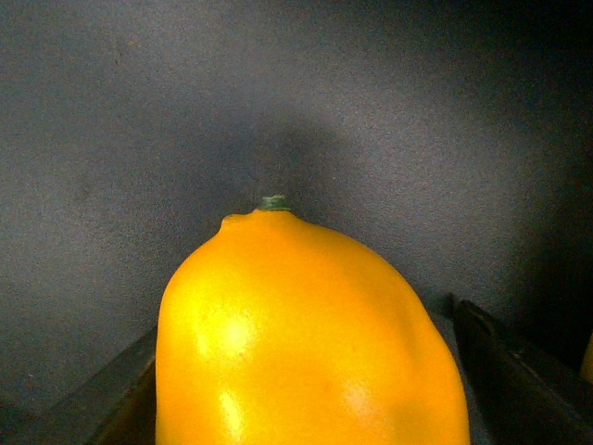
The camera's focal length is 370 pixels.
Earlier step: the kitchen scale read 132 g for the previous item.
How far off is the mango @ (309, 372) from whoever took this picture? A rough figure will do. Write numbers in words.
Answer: Six centimetres.
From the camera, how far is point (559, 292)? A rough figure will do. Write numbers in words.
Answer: Eleven centimetres.
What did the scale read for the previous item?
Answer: 132 g
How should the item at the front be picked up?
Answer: Gently, by its sides
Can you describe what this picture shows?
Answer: A shiny yellow-orange, fruit-like object with a small green stem sits in front of a dark grey surface, with dark shapes on either side of it.
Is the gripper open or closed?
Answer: It looks open, with dark parts spread apart on either side of the object.
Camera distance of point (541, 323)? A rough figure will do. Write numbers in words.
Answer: Eleven centimetres.
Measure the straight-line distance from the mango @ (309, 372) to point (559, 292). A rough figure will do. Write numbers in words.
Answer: Nine centimetres.
